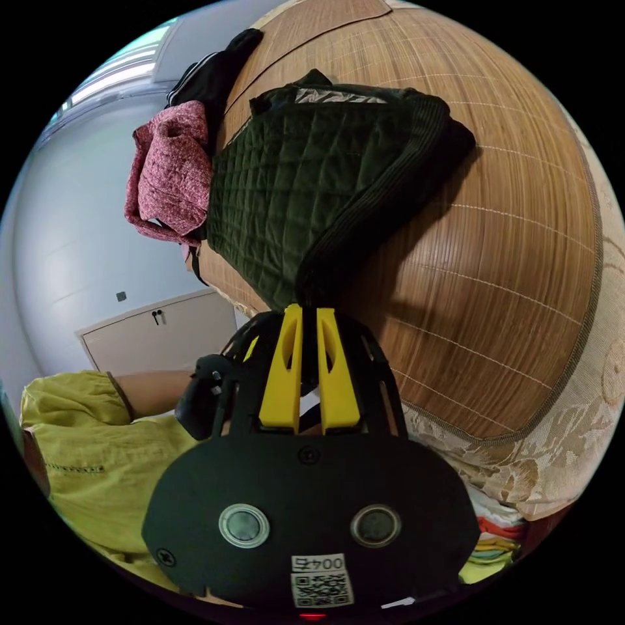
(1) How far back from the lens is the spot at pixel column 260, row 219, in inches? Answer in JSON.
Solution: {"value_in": 11.7}
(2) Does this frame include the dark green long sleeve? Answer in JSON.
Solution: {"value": true}
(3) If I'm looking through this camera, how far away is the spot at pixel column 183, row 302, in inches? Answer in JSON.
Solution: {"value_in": 78.7}
